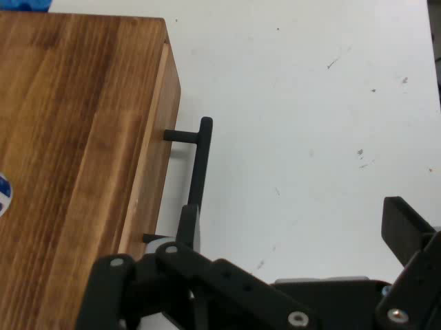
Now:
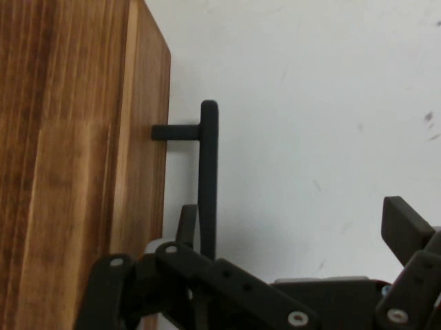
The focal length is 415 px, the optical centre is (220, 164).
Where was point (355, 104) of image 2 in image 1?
[309, 138]
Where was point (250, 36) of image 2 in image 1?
[240, 85]
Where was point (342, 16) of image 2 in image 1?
[305, 79]
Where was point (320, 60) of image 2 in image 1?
[288, 106]
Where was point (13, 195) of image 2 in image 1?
[71, 152]
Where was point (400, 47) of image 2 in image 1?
[344, 104]
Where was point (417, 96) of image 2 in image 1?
[353, 138]
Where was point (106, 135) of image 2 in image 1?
[139, 122]
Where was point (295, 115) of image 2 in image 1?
[266, 141]
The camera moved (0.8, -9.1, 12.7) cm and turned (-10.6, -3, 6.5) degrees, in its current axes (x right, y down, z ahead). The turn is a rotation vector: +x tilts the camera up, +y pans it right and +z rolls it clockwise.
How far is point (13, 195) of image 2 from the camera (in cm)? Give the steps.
Same point in image 1: (71, 152)
Lens distortion: small
Without the rotation = (71, 152) rotated by (10.6, 3, -6.5) degrees = (88, 91)
Disparity in y = 91 - 195 = -104 px
Pixels from centre = 91 - 164 = -73 px
Depth = (focal length · move down - pixels from centre · move ahead) / disparity = (415 · (-9.1) - (-73) · 12.7) / (-104) = (-3776.5 - (-927.1)) / (-104) = -2849.4 / (-104) = 27.4 cm
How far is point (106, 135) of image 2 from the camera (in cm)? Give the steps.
Same point in image 1: (139, 122)
Lens distortion: small
Without the rotation = (139, 122) rotated by (10.6, 3, -6.5) degrees = (150, 52)
Disparity in y = 52 - 135 = -83 px
Pixels from centre = 52 - 164 = -112 px
Depth = (focal length · move down - pixels from centre · move ahead) / disparity = (415 · (-9.1) - (-112) · 12.7) / (-83) = (-3776.5 - (-1422.4)) / (-83) = -2354.1 / (-83) = 28.4 cm
